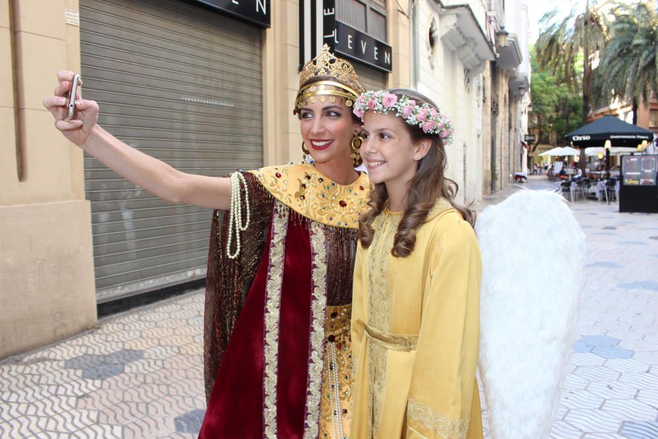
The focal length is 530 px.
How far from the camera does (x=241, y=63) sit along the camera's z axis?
7.03m

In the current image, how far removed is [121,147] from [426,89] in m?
12.5

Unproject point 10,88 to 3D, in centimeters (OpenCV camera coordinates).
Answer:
(-253, -104, 422)

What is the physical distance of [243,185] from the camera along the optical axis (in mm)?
1932

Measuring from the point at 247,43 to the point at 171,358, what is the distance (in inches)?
175

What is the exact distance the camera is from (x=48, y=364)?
13.5ft

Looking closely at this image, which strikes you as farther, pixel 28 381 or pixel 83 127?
pixel 28 381

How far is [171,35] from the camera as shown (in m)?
6.00

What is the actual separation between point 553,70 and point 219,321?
30.6m

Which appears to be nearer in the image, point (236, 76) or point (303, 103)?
point (303, 103)

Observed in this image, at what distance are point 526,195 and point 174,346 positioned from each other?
3748 mm

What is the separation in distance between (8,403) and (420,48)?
11547 millimetres

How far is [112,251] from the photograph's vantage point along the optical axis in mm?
5398

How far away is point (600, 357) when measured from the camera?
171 inches

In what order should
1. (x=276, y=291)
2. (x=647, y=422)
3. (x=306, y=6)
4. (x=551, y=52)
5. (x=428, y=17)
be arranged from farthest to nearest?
(x=551, y=52) → (x=428, y=17) → (x=306, y=6) → (x=647, y=422) → (x=276, y=291)

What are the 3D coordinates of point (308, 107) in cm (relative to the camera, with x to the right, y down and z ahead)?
(-8, -42, 201)

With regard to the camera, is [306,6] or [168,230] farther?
[306,6]

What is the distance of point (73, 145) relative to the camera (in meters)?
4.79

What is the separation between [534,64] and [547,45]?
29241mm

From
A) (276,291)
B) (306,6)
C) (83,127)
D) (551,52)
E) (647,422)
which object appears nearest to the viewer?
(83,127)

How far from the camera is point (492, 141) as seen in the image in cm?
2867

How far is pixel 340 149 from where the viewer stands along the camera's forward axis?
204cm

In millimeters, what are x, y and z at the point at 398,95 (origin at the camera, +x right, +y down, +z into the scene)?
(215, -386, 1649)
